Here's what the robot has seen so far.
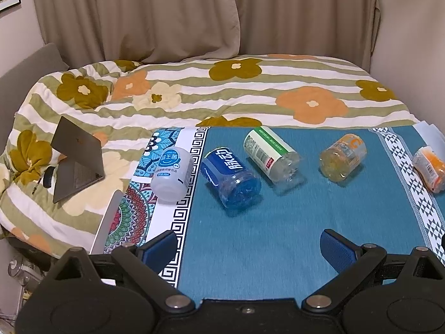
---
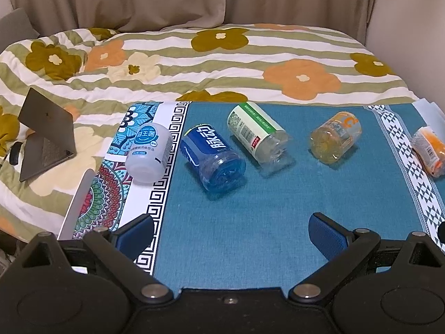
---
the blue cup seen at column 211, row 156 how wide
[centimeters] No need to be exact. Width-wise, the blue cup seen at column 211, row 156 comes in at 6 cm.
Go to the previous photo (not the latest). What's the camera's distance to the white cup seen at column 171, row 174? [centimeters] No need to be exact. Measured from the camera, the white cup seen at column 171, row 174 is 35 cm away.
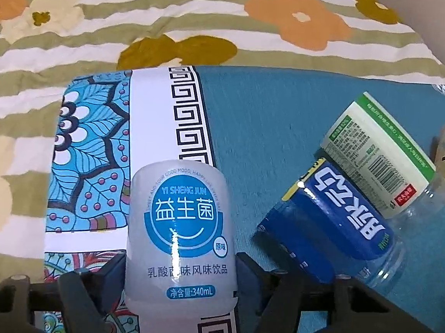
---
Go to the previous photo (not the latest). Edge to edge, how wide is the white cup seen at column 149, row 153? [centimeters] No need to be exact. The real-world width of the white cup seen at column 149, row 153 is close to 6 cm.
